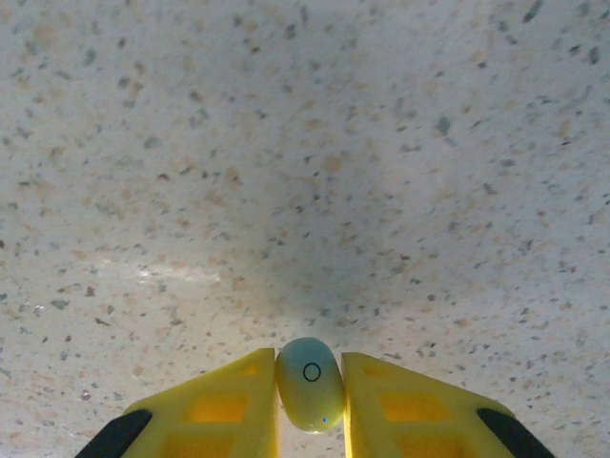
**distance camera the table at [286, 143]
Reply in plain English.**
About 87 millimetres.

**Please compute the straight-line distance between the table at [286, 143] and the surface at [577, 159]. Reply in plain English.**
Roughly 72 millimetres in a straight line.

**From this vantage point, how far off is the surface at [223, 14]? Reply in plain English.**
76 millimetres.

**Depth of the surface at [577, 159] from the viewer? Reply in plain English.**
The depth is 91 millimetres.

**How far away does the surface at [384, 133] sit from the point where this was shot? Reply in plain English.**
Depth: 87 millimetres.

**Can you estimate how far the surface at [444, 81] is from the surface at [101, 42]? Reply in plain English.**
Straight line: 74 millimetres.

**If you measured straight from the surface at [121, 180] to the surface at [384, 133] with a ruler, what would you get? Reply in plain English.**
The distance is about 63 millimetres.

